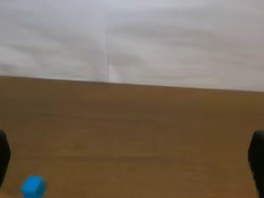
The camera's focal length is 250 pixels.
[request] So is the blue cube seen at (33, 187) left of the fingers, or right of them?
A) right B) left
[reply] B) left
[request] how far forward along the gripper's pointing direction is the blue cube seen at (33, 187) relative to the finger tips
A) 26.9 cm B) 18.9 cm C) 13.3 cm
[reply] B) 18.9 cm
